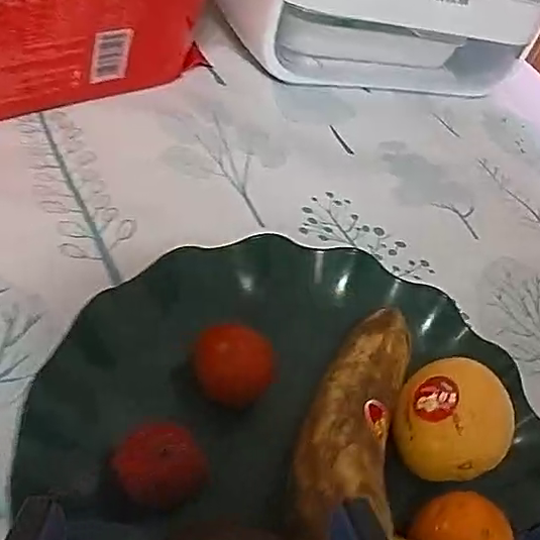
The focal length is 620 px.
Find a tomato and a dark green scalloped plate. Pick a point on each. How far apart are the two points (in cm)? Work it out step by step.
Tomato: at (233, 362), depth ≈ 25.1 cm
Dark green scalloped plate: at (121, 371), depth ≈ 25.4 cm
Gap across the image ≈ 4.6 cm
Depth gap = 25.4 - 25.1 = 0.3 cm
Straight-line distance = sqrt(gap across the image^2 + depth gap^2) = sqrt(4.6^2 + 0.3^2) = 4.6 cm
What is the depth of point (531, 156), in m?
0.430
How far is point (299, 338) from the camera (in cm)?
28.3
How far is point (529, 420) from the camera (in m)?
0.263
